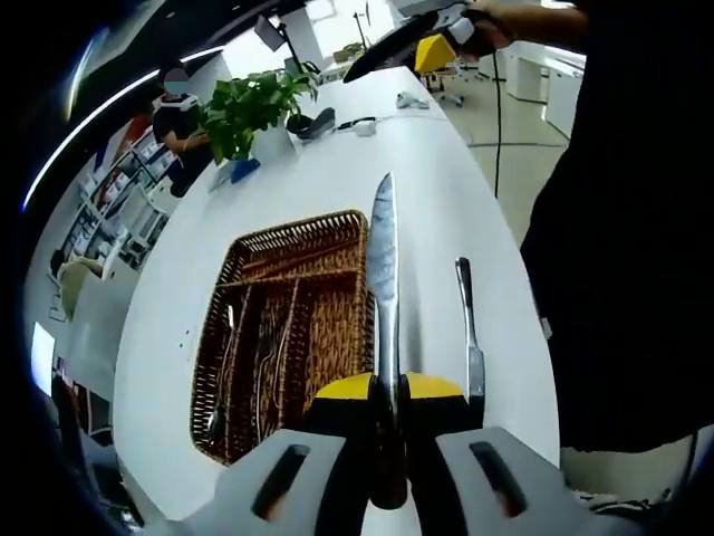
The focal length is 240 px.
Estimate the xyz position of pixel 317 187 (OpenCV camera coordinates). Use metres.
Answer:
(-0.131, -0.187, 0.466)

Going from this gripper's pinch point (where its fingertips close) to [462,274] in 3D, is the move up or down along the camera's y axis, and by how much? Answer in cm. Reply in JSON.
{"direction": "up", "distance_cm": 5.2}

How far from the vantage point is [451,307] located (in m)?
0.27

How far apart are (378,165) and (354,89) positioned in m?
0.91

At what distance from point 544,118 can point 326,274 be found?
120.89 inches

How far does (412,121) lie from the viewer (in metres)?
0.56

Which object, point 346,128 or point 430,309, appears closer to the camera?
point 430,309

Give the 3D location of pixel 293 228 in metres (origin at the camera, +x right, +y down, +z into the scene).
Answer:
(-0.131, -0.072, 0.342)

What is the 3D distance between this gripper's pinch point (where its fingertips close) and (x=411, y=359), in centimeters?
13.4

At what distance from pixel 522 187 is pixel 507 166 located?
242 millimetres

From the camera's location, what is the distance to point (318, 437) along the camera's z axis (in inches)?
2.44

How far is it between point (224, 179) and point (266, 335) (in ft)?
2.38

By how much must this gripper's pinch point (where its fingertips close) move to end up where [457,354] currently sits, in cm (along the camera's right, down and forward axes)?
(8.8, 3.5, 11.1)

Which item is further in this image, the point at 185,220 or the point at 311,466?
the point at 185,220

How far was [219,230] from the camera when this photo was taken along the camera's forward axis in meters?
0.50

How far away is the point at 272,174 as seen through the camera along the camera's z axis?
1.869 ft

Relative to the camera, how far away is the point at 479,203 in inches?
13.41

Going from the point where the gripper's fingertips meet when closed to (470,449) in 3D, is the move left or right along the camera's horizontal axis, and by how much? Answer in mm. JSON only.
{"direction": "right", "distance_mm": 30}

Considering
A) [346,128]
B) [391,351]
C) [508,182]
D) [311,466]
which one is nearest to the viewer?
[311,466]

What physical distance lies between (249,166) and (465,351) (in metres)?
0.79

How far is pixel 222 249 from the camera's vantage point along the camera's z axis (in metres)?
0.45

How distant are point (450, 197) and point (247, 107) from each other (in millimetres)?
544

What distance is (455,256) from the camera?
0.987ft

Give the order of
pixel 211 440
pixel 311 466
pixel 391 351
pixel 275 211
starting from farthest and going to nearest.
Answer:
1. pixel 275 211
2. pixel 211 440
3. pixel 391 351
4. pixel 311 466

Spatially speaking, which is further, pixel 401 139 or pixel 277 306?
pixel 401 139

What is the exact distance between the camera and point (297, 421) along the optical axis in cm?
22.0

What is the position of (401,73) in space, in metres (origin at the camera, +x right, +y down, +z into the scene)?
(0.136, -1.233, 1.044)
